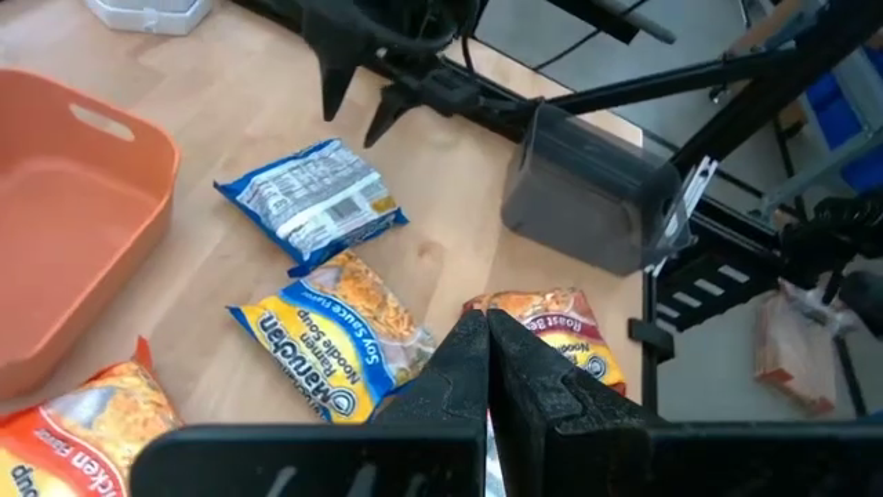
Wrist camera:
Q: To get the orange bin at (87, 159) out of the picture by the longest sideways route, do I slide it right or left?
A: Right.
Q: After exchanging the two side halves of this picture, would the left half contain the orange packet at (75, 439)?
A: No.
